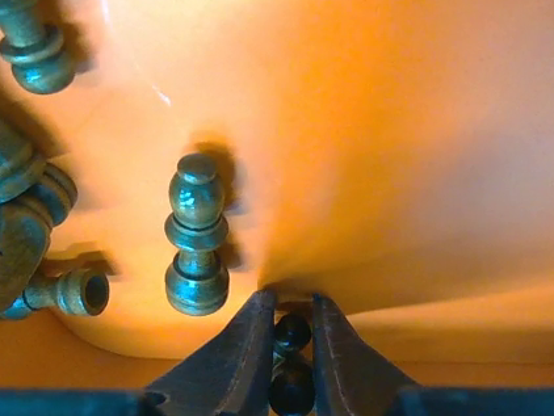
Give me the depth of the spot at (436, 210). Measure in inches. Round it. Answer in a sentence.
The range from the camera to the spot at (436, 210) is 5 inches.
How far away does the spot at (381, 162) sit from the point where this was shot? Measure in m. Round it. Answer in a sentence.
The spot at (381, 162) is at a depth of 0.11 metres.
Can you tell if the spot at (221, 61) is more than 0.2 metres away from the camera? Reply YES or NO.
NO
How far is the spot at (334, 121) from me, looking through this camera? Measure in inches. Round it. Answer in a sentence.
The estimated depth of the spot at (334, 121) from the camera is 4 inches.
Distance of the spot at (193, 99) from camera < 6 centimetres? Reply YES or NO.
NO
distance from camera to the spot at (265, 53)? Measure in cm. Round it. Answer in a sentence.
The spot at (265, 53) is at a depth of 10 centimetres.
